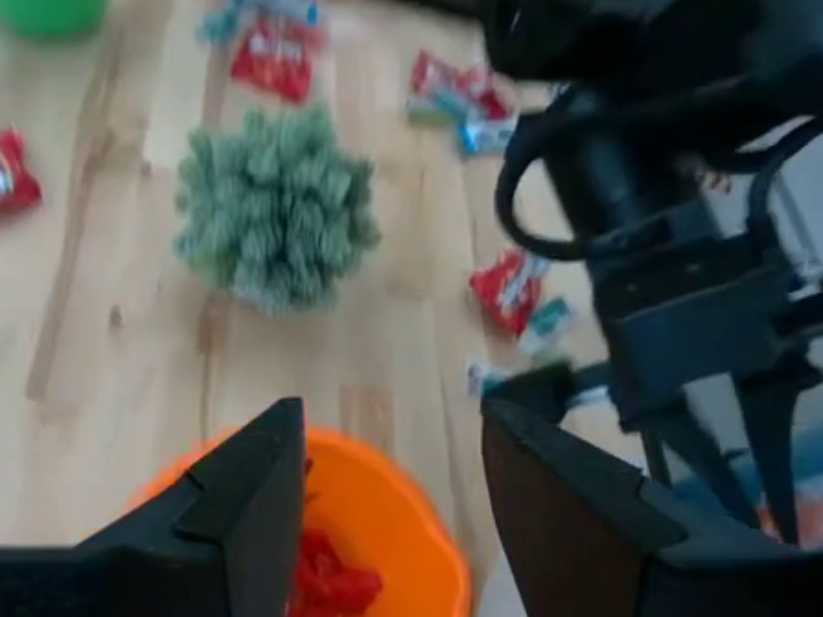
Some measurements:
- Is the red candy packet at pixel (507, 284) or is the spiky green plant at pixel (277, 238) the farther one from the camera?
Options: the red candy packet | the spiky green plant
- the red candy packet
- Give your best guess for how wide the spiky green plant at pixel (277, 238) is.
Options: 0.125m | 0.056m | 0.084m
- 0.125m
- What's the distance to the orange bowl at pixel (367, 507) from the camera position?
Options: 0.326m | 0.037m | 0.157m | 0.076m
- 0.326m
